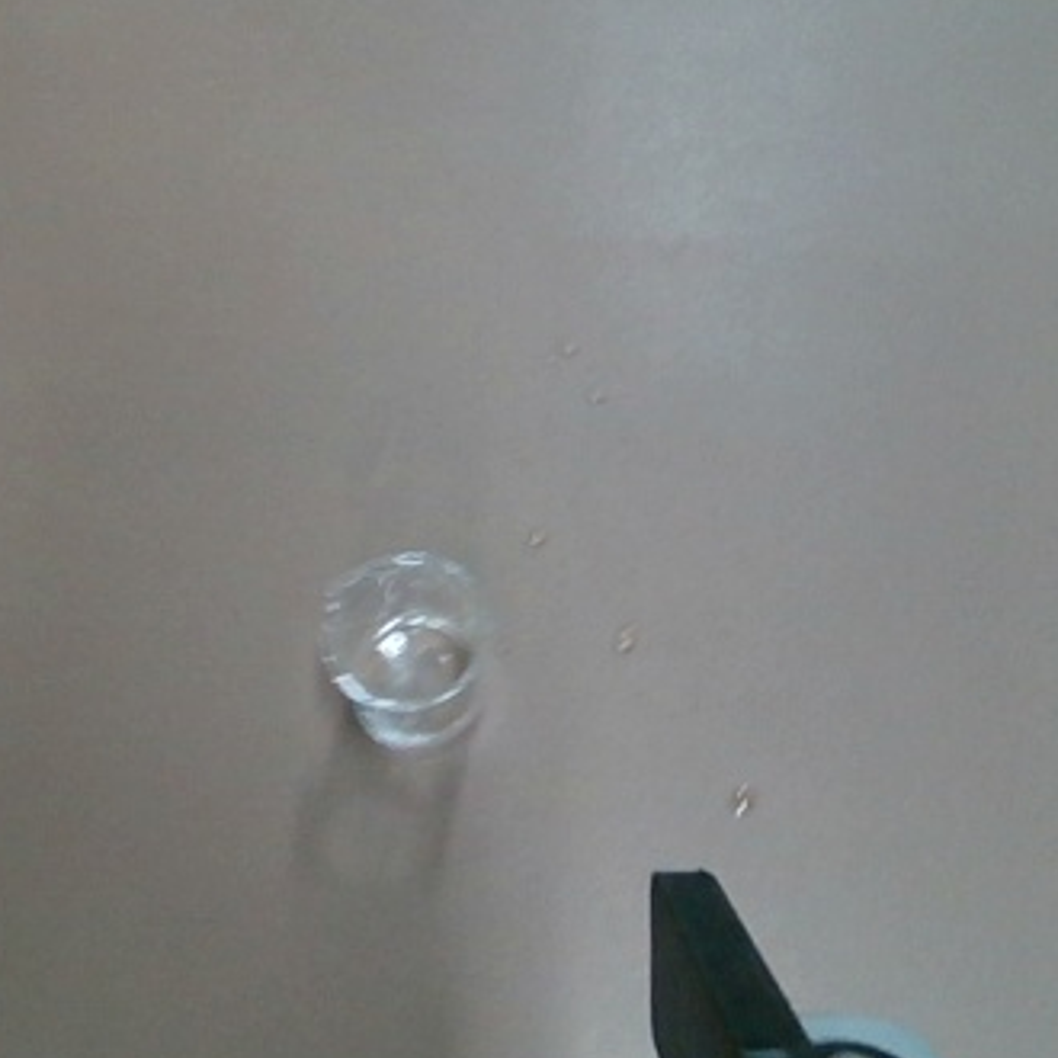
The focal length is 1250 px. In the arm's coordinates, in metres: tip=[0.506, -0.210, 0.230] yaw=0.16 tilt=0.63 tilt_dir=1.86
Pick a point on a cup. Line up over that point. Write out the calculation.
Cup: pixel (405, 620)
Where the gripper would land: (411, 1023)
Error right in the image ≈ 0.002 m
Error up in the image ≈ 0.129 m
Image right, in the arm's axes = (cos(yaw), sin(yaw)) = (cos(0.16), sin(0.16)) = (0.987, 0.159)
Image up, in the arm's axes = (-sin(yaw), cos(yaw)) = (-0.159, 0.987)
Move = error right * image right + error up * image up = 0.002 * (0.987, 0.159) + 0.129 * (-0.159, 0.987) = (-0.019, 0.128) m
Goal = tip + move = (0.506, -0.210) + (-0.019, 0.128) = (0.487, -0.082) m
Distance to move = sqrt((-0.019)^2 + 0.128^2) = 0.129 m
Lined up already (within 0.02 m)? 0.129 >= 0.02, so no
